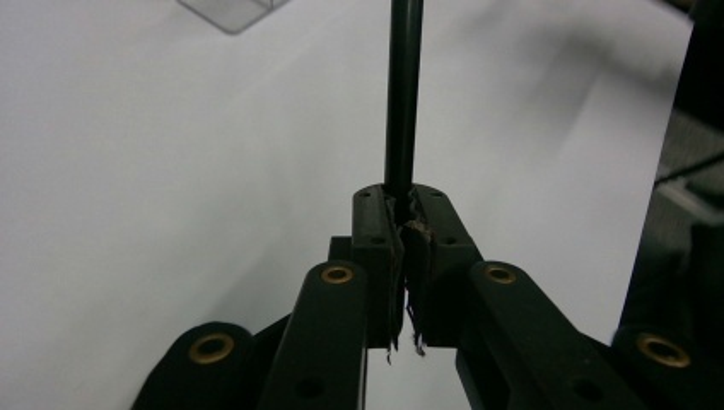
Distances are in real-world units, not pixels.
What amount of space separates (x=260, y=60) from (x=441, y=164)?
0.147 meters

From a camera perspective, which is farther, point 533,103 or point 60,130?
point 533,103

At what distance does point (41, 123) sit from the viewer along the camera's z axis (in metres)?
0.211

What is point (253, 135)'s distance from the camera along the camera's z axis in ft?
0.761

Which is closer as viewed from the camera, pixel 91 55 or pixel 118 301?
pixel 118 301

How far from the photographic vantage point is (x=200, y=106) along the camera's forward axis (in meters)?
0.235

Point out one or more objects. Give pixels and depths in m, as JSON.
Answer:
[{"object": "pen", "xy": [403, 84], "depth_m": 0.098}]

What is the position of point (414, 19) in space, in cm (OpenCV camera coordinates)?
(1.3, -4.7, 9.3)

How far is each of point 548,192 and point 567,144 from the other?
0.172ft

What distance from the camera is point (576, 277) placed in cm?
22.6

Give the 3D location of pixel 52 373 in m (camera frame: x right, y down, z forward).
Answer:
(-0.132, 0.072, 0.157)

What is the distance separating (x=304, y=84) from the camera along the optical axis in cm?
26.0

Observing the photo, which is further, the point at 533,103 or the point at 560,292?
the point at 533,103

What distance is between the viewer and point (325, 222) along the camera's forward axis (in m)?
0.213

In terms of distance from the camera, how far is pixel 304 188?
0.221 meters

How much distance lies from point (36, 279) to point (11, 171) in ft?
0.215

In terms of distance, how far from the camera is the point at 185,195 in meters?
0.206

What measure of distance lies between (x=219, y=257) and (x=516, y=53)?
290mm
